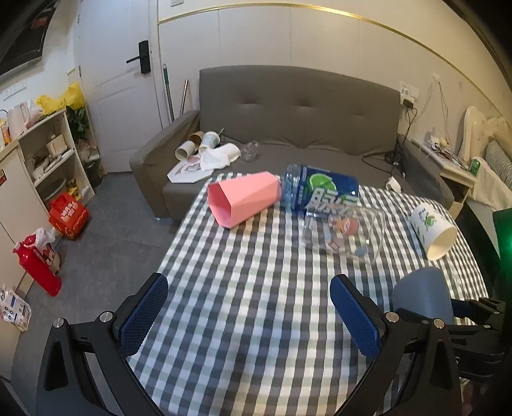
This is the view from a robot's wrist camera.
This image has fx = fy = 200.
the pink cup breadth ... 2.2 inches
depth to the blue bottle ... 9.7 inches
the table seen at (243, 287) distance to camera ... 8.0 inches
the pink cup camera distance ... 9.4 inches
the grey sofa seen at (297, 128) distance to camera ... 36.2 inches
